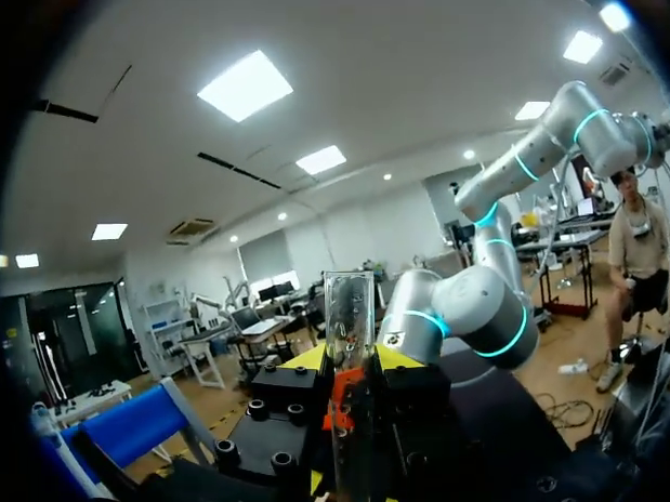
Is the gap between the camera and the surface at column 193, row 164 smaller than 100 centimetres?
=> No.
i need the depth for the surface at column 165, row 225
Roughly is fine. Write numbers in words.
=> Three hundred eight centimetres.
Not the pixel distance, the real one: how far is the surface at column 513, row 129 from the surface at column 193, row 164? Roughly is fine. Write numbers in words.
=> Five hundred eleven centimetres.
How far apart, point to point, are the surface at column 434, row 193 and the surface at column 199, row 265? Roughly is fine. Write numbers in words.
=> Five hundred eighty-five centimetres.
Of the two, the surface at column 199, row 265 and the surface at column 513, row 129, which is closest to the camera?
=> The surface at column 513, row 129.
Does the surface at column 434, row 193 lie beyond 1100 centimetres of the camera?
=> No.
